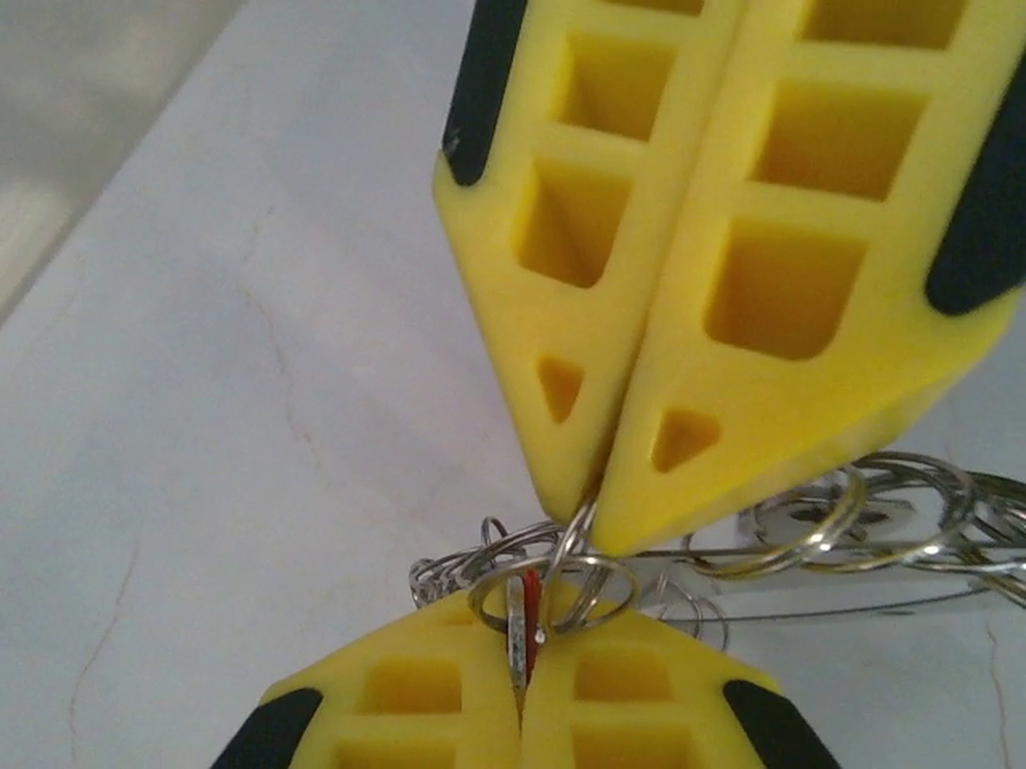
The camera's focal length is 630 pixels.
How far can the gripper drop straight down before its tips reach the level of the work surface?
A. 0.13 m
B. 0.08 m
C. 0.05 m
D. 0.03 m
A

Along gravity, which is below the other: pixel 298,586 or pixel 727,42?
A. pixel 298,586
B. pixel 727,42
A

